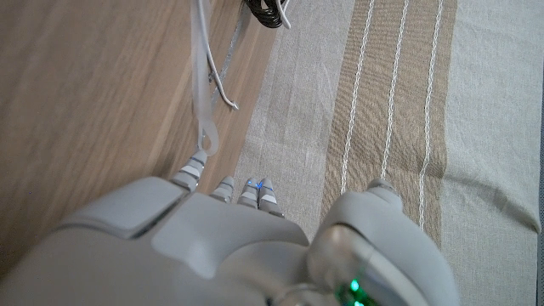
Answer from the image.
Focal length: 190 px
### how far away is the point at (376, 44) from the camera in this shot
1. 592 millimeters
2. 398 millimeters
1

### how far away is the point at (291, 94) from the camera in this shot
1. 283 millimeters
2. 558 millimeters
2

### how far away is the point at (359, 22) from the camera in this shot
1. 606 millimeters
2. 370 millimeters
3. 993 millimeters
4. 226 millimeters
1

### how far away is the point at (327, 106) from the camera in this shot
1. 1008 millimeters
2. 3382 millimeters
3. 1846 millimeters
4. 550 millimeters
4

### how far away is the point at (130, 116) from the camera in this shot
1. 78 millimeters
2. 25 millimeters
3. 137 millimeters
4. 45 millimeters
3

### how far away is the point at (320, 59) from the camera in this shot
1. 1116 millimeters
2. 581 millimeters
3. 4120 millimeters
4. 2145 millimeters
2

